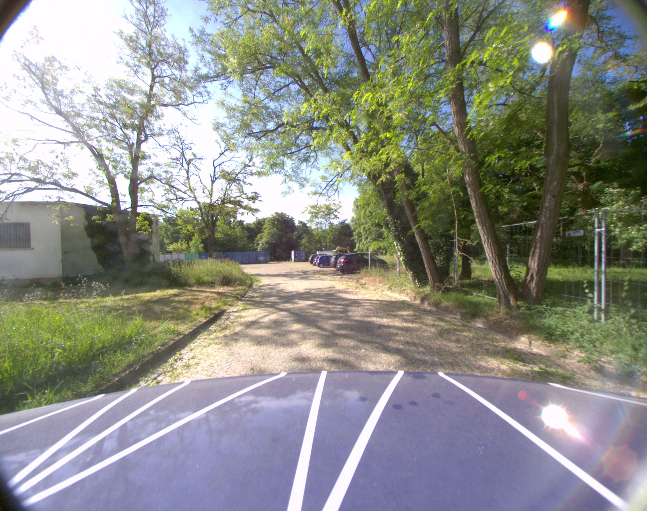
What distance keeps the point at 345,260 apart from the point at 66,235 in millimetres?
16972

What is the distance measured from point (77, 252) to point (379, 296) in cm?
1693

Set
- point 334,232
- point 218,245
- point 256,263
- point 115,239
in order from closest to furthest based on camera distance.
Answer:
point 115,239 < point 256,263 < point 334,232 < point 218,245

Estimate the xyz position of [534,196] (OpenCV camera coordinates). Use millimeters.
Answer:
(22024, -6454, 23909)

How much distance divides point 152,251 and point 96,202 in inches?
366

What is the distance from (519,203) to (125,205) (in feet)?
63.3

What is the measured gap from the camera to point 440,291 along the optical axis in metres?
6.56

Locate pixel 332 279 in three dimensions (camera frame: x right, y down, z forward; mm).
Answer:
(495, 1471, 15351)

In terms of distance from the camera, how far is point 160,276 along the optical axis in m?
12.2

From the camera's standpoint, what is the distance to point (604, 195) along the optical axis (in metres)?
19.1

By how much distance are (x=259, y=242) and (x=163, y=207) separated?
4933cm

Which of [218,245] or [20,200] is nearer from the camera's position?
[20,200]

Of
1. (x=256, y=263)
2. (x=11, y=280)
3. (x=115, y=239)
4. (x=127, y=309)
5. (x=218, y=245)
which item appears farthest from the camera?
(x=218, y=245)

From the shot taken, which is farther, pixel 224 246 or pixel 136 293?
pixel 224 246

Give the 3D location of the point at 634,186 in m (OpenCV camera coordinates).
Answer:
(25.67, -5.93, 18.84)

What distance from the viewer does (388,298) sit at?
8.55 meters

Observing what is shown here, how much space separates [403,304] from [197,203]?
2247cm

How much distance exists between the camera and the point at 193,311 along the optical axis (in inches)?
280

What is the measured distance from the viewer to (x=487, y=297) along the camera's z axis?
6.49 meters

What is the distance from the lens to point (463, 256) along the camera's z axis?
931 cm

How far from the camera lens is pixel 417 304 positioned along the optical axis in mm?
7181

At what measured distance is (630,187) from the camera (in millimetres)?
18736
